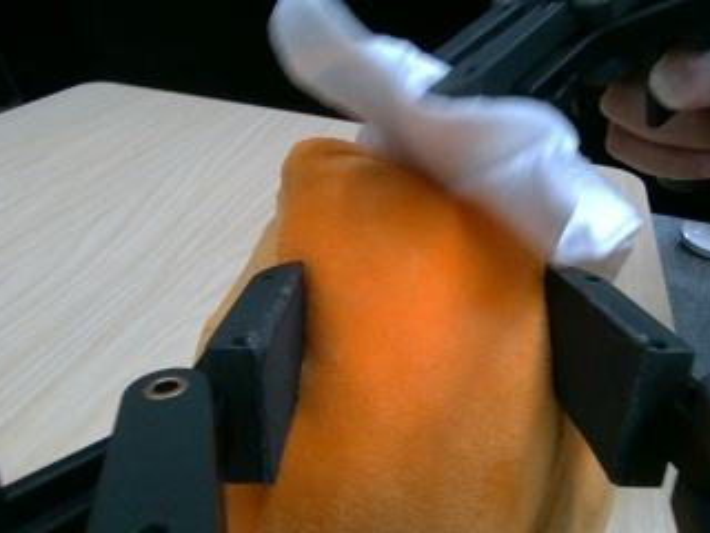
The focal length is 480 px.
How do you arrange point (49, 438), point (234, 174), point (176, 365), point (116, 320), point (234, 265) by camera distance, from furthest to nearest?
point (234, 174) > point (234, 265) > point (116, 320) > point (176, 365) > point (49, 438)

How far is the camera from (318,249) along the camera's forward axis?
3.94 inches

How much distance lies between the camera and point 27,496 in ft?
0.191

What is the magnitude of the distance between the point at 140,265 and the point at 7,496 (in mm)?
261

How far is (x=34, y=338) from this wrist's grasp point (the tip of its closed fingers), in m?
0.230

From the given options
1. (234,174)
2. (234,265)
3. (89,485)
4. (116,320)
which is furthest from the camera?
(234,174)

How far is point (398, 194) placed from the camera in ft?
0.339

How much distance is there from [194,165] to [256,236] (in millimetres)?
122

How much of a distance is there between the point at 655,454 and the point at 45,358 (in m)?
0.262

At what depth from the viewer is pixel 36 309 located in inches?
10.62

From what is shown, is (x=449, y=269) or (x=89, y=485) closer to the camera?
(x=89, y=485)

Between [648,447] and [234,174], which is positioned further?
[234,174]

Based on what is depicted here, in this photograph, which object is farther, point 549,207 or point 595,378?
point 549,207

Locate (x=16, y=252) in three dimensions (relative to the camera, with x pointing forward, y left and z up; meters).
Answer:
(0.310, 0.210, 0.009)

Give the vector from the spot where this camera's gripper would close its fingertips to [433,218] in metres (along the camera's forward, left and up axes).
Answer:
(0.005, -0.004, 0.019)

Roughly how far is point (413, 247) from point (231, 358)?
58 mm

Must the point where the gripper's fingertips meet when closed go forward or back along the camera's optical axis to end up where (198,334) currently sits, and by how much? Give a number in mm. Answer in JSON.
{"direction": "forward", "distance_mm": 143}

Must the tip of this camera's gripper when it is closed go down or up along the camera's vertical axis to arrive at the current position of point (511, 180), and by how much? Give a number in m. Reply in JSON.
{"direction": "up", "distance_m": 0.027}

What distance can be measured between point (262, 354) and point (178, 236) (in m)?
0.279

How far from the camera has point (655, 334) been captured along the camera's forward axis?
0.225 ft

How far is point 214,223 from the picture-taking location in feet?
1.106

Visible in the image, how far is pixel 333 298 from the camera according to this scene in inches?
3.77

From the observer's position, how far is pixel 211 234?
1.074ft

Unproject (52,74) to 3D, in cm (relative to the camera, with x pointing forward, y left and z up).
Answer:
(126.6, 77.2, 49.1)

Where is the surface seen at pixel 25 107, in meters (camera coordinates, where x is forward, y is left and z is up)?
(0.503, 0.332, 0.161)

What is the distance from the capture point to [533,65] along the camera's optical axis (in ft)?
0.363

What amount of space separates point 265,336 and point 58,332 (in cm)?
23.4
